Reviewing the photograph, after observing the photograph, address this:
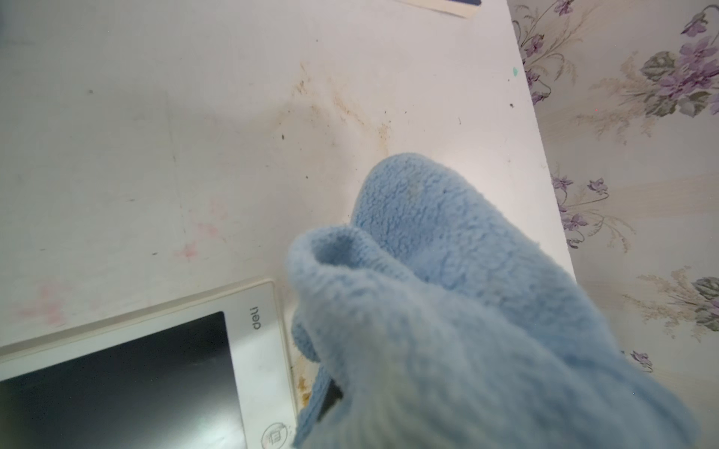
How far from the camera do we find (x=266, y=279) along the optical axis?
14.5cm

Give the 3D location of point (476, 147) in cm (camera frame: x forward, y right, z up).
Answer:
(24.5, 11.2, 6.8)

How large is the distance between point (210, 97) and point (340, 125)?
0.258 ft

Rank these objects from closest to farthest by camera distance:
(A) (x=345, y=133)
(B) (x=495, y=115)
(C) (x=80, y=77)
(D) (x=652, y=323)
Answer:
(C) (x=80, y=77), (A) (x=345, y=133), (B) (x=495, y=115), (D) (x=652, y=323)

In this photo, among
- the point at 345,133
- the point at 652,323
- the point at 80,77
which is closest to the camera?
the point at 80,77

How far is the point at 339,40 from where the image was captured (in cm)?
18.1

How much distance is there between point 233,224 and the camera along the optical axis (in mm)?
140

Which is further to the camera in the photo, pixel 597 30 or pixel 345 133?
pixel 597 30

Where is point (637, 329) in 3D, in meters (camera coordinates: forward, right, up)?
(0.336, 0.369, -0.134)

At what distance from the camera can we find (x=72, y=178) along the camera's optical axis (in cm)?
11.1

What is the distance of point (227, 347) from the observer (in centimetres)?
13.3

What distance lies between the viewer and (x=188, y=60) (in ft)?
0.446

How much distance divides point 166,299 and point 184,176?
58mm

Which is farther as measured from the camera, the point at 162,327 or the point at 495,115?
the point at 495,115

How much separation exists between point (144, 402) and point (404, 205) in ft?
0.475

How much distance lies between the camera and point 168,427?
11.9cm

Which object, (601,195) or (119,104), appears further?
(601,195)

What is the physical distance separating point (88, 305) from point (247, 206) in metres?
0.077

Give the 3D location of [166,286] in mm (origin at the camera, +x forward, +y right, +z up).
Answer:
(123, -96, -29)

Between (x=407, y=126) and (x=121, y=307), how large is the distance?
20.5 centimetres

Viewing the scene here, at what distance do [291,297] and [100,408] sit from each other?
89 mm

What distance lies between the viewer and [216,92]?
0.463ft

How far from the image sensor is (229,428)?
13.1cm
